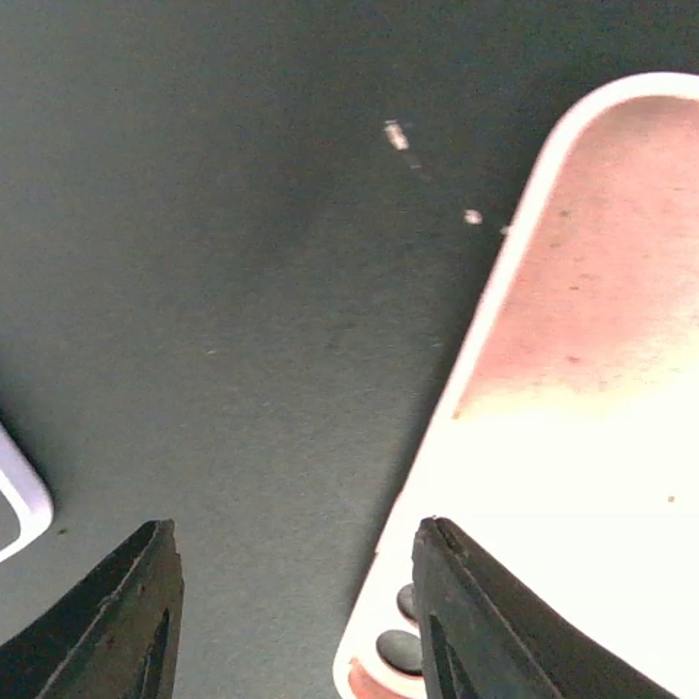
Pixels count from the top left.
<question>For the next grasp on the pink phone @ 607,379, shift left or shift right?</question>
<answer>right</answer>
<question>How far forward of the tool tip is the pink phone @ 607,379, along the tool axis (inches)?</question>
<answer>0.8 in</answer>
